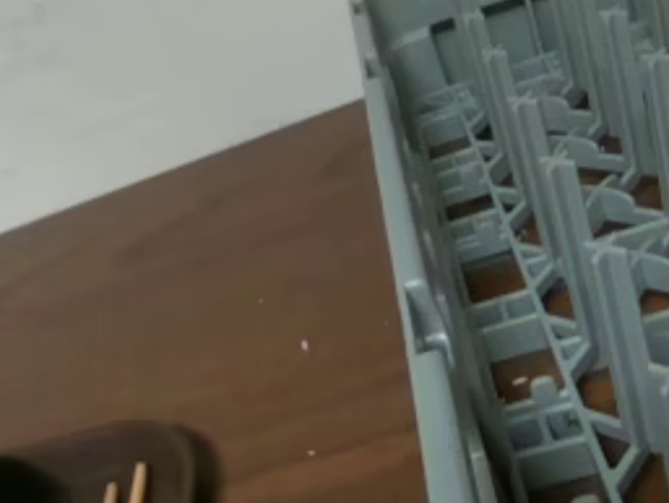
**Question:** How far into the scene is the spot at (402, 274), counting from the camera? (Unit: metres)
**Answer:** 0.249 metres.

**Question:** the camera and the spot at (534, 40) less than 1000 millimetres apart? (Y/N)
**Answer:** Y.

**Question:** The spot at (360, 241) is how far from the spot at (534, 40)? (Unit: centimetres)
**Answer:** 17.4 centimetres.

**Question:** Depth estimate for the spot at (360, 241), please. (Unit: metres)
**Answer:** 0.459 metres.

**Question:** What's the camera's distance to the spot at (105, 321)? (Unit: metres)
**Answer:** 0.482 metres.

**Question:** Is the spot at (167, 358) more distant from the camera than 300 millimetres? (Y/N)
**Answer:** Y.

